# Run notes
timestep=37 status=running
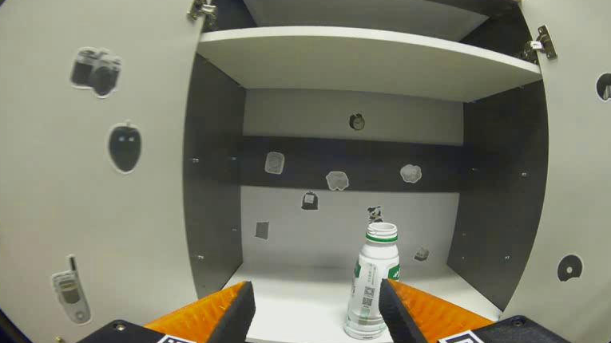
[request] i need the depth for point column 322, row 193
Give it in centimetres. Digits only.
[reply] 54.1
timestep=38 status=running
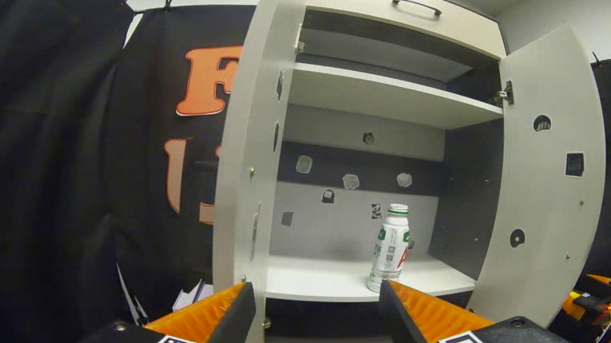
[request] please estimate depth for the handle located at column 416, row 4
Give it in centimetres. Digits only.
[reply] 40.9
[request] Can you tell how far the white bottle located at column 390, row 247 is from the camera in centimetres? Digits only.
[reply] 42.8
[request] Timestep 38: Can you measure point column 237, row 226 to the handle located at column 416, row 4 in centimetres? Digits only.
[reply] 59.3
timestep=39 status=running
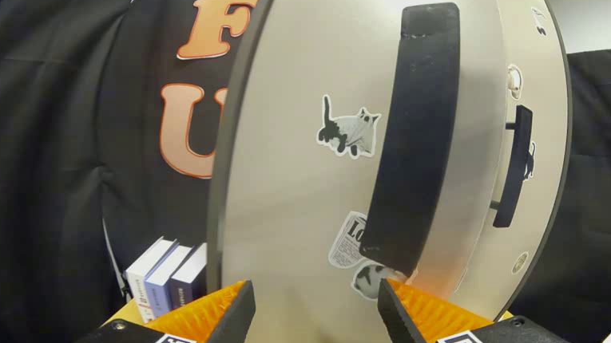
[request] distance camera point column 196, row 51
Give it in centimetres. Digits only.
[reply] 66.7
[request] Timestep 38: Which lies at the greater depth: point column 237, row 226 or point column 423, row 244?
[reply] point column 423, row 244
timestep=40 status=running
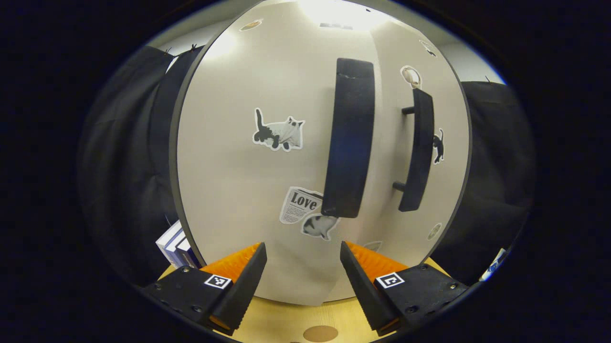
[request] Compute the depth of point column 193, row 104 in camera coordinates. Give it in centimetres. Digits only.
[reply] 14.2
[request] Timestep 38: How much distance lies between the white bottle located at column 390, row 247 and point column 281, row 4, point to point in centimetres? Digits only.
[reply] 44.4
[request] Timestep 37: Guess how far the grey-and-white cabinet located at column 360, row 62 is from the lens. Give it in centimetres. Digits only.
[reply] 34.0
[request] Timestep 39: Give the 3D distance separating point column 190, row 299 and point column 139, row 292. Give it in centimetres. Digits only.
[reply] 9.2
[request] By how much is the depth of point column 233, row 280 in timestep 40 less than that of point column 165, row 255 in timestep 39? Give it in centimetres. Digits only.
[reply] 32.3
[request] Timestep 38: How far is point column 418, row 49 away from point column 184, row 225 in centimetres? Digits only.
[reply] 93.8
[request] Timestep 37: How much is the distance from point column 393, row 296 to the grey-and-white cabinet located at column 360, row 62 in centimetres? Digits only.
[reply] 34.6
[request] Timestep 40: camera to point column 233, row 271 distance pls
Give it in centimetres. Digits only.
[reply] 8.0
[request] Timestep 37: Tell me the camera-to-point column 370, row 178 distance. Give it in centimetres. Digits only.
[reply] 52.9
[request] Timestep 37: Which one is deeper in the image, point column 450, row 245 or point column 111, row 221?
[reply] point column 450, row 245
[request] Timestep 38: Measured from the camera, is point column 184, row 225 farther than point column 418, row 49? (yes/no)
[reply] Yes
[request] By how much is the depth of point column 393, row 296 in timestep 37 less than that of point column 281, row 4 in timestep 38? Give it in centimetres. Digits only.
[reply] 5.2
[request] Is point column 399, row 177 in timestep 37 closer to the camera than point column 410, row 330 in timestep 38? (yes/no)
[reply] No
